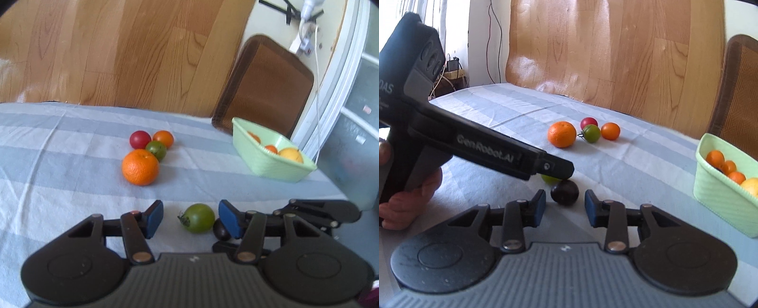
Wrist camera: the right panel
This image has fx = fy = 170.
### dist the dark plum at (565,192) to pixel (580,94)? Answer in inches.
It's about 16.6 inches.

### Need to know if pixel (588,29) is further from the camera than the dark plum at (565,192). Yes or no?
Yes

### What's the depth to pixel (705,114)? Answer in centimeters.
That's 31.1 centimeters.

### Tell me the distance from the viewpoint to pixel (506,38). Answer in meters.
0.637 meters.

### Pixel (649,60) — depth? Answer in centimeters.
Maybe 35.4 centimeters.

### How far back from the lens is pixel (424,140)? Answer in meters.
The depth is 0.072 meters.

